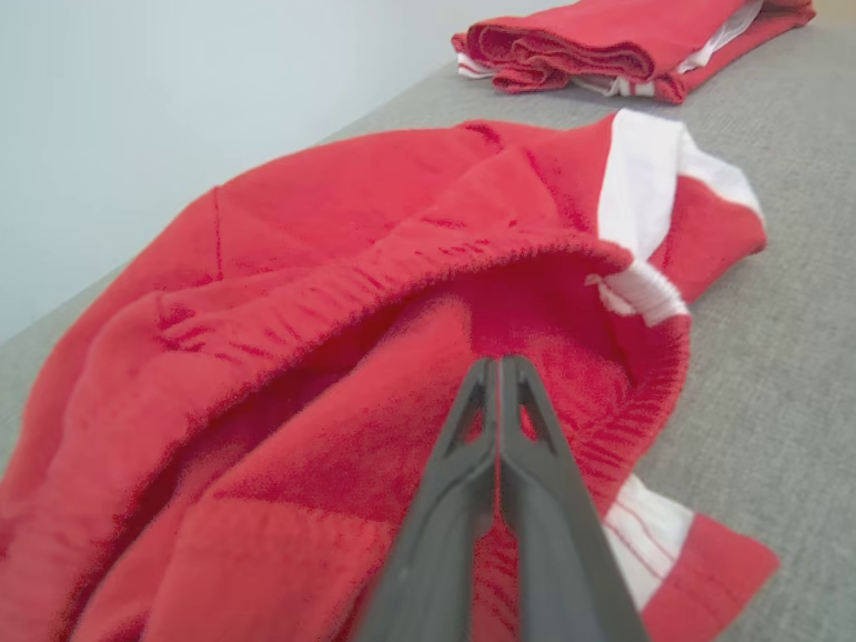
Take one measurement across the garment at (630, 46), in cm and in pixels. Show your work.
True span ≈ 24.3 cm
Endpoints: (462, 74), (812, 17)
Span in pixels = √((812 - 462)² + (74 - 17)²) = 355 px
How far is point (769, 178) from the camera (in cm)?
22.8
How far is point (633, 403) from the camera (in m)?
0.140
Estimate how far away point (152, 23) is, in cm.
37.6
